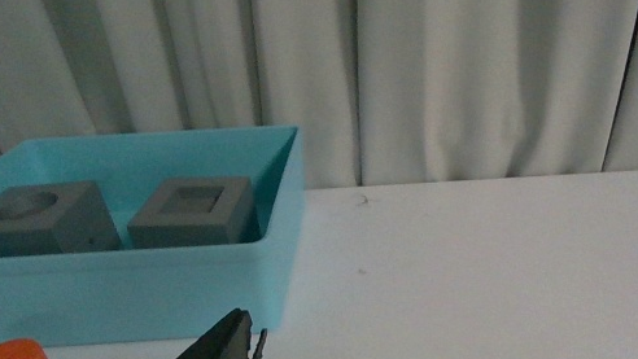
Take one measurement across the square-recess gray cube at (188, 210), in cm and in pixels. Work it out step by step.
True size ~ 11.2 cm
Opposite edges: (137, 214), (254, 207)
Size in the image = sqrt((254 - 137)**2 + (214 - 207)**2) = 117 px
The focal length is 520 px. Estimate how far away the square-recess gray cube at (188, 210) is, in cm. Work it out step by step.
Distance = focal length * true size / size in the image = 520 * 11.2 / 117 = 49.8 cm
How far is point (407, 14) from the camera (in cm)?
55.2
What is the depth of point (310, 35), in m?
0.574
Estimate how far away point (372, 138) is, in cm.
64.8
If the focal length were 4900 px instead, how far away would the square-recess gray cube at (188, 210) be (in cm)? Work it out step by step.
Distance = focal length * true size / size in the image = 4900 * 11.2 / 117 = 469.1 cm
